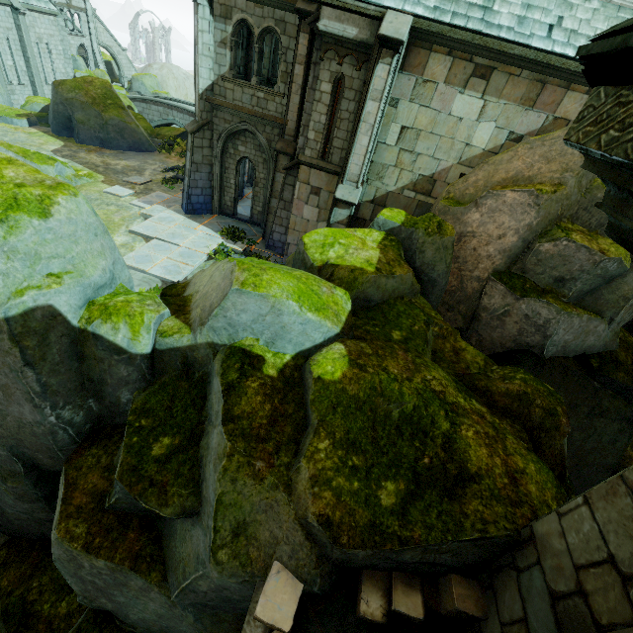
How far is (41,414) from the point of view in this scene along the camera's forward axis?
437 centimetres

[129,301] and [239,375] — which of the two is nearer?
[239,375]

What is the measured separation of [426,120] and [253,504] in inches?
441

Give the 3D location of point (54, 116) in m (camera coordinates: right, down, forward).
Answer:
(-16.78, -12.84, 20.30)

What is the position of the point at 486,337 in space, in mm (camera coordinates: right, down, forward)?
(4643, 582, 8664)

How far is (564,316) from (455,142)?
627 centimetres

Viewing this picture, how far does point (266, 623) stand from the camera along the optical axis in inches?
121

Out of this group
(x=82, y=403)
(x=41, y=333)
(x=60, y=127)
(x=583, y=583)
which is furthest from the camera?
(x=60, y=127)

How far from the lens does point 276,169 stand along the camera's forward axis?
13328 mm

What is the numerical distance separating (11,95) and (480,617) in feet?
134

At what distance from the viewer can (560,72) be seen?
8492 mm

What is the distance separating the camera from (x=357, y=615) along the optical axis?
331cm

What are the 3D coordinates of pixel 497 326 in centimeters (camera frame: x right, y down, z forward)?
(478, 27, 833)

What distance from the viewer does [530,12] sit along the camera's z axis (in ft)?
27.2

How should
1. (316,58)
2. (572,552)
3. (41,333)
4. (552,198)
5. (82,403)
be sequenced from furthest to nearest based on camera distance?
(316,58) → (552,198) → (82,403) → (41,333) → (572,552)

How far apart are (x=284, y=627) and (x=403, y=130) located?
1189 cm

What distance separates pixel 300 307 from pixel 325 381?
127 cm

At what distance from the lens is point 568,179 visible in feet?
25.0

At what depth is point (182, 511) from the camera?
3.83m

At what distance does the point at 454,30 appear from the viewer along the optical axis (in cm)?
838

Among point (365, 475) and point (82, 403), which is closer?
point (365, 475)

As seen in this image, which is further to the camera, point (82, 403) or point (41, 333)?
point (82, 403)

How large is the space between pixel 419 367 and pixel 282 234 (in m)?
10.4
